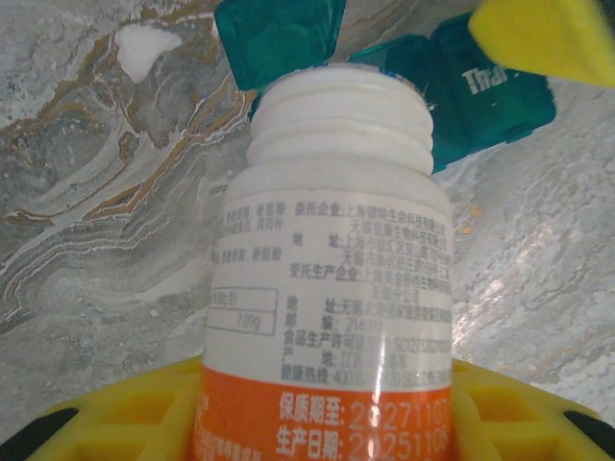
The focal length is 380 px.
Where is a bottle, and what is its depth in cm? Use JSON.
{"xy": [328, 362], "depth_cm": 5.3}
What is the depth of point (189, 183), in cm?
12.7
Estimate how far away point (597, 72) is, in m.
0.08
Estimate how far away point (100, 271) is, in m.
0.12
